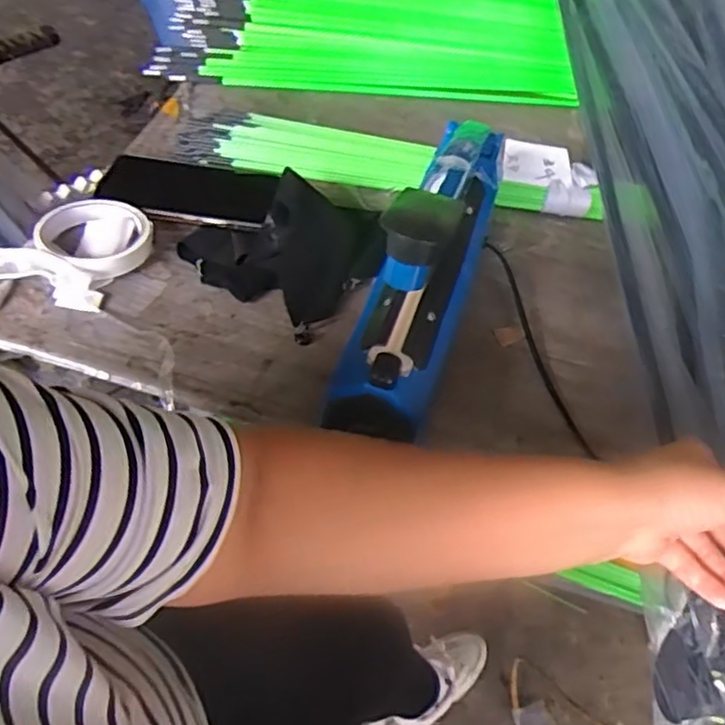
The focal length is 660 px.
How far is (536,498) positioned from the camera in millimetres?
347

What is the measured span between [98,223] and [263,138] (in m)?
0.173

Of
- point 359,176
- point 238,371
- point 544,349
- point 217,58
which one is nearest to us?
point 238,371

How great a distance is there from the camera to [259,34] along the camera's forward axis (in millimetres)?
776

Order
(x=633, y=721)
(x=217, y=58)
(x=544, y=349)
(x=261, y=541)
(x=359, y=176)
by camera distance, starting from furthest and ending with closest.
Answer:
(x=633, y=721) > (x=217, y=58) > (x=359, y=176) > (x=544, y=349) > (x=261, y=541)

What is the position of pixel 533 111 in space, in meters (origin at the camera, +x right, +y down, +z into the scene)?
(0.198, -0.290, 0.768)

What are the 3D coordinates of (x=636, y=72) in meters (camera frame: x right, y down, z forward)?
(0.307, -0.324, 0.743)

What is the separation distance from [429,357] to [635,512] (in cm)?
15.7

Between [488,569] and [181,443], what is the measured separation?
6.89 inches

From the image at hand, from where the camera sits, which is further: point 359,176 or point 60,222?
point 359,176

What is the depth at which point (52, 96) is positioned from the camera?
1992mm

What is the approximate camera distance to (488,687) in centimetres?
110.4

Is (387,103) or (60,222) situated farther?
(387,103)

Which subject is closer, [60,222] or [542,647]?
[60,222]

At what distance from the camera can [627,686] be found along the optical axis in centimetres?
112.3

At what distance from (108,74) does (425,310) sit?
2.074 m

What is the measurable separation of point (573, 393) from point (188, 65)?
0.536 m

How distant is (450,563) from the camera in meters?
0.354

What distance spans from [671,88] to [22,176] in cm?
85.7

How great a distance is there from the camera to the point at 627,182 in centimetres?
66.5

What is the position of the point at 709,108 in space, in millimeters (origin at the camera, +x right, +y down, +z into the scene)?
(348, -255, 667)

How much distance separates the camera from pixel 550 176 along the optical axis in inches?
25.32

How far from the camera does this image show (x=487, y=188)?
1.803 feet
